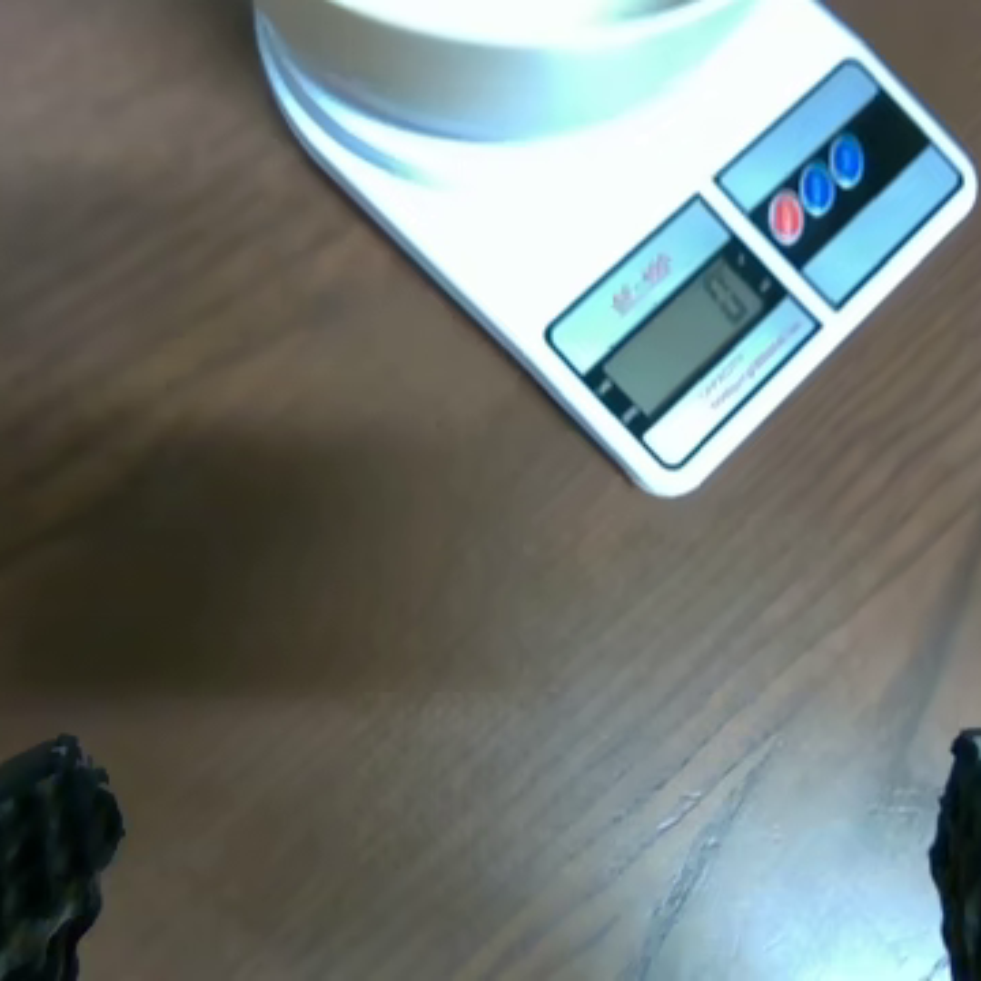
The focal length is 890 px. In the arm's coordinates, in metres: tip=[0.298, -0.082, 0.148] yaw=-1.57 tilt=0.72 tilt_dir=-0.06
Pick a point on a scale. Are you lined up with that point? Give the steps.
Scale: at (674, 189)
Spot straight below the gripper: (500, 757)
Offset right in the image ≈ 0.048 m
Offset up in the image ≈ 0.163 m
Image right, in the arm's axes = (cos(yaw), sin(yaw)) = (cos(-1.57), sin(-1.57)) = (0.001, -1.000)
Image up, in the arm's axes = (-sin(yaw), cos(yaw)) = (1.000, 0.001)
Move = offset right × image right + offset up × image up = 0.048 × (0.001, -1.000) + 0.163 × (1.000, 0.001) = (0.163, -0.048) m
Goal = tip + move = (0.298, -0.082) + (0.163, -0.048) = (0.461, -0.130) m
Distance to move = √(0.163² + (-0.048)²) = 0.170 m
Lined up (within 0.02 m)? 0.170 ≥ 0.02, so no
